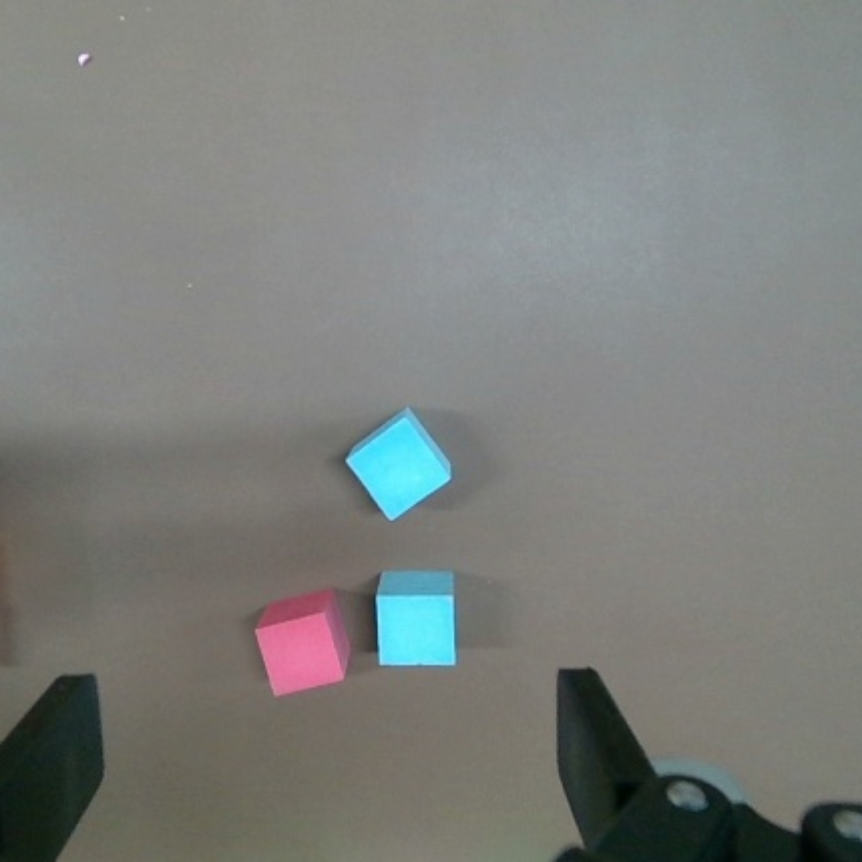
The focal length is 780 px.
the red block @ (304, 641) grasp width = 2.9 in.
